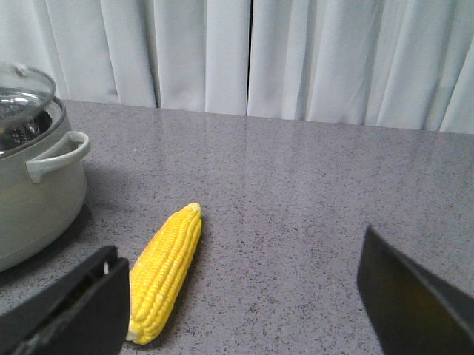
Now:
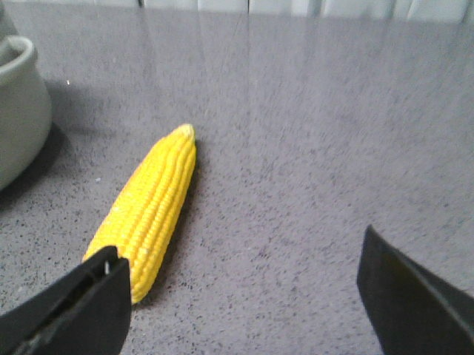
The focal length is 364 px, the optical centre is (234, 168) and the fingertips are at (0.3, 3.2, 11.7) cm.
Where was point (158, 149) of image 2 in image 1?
[173, 220]
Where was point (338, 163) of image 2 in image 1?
[316, 239]
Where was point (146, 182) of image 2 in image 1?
[163, 244]
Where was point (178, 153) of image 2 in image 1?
[188, 224]
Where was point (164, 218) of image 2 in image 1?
[176, 274]
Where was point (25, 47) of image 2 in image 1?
[84, 139]
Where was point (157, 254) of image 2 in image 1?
[169, 301]
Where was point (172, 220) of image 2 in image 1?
[181, 276]
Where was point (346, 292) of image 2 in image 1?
[319, 341]
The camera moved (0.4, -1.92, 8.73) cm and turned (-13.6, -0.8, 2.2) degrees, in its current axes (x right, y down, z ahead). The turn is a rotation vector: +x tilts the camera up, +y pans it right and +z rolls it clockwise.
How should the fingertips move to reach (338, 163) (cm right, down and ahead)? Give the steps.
In image 1: (316, 239)
Lens distortion: small
Corrected for the turn = (316, 239) rotated by (13.6, 0.8, -2.2) degrees = (321, 149)
Parallax in x = 321 − 338 = -17 px
Pixels from centre = 321 − 234 = 87 px
Depth = (focal length × move right − pixels from centre × move ahead) / parallax = (364 × 0.4 − 87 × 8.73) / (-17) = (145.6 − 759.51) / (-17) = -613.91 / (-17) = 36.1 cm
Right of the camera = (x − centre x) × depth / focal length = (338 − 234) × 36.1 / 364 = 10.3 cm
Down from the camera = (y − centre y) × depth / focal length = (163 − 168) × 36.1 / 364 = -0.5 cm
Offset = (right, down, depth) − fingertips = (10.3, -0.5, 36.1) − (0.3, 3.2, 11.7) = (10.0, -3.7, 24.4) cm
Between the fingers? no
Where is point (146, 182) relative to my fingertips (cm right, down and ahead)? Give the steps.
In image 1: (163, 244)
Lens distortion: small
Corrected for the turn = (163, 244) rotated by (13.6, 0.8, -2.2) degrees = (171, 159)
Parallax in x = 171 − 146 = 25 px
Pixels from centre = 171 − 234 = -63 px
Depth = (focal length × move right − pixels from centre × move ahead) / parallax = (364 × 0.4 − (-63) × 8.73) / 25 = (145.6 − (-549.99)) / 25 = 695.59 / 25 = 27.8 cm
Right of the camera = (x − centre x) × depth / focal length = (146 − 234) × 27.8 / 364 = -6.7 cm
Down from the camera = (y − centre y) × depth / focal length = (182 − 168) × 27.8 / 364 = 1.1 cm
Offset = (right, down, depth) − fingertips = (-6.7, 1.1, 27.8) − (0.3, 3.2, 11.7) = (-7.0, -2.1, 16.1) cm
Between the fingers? no
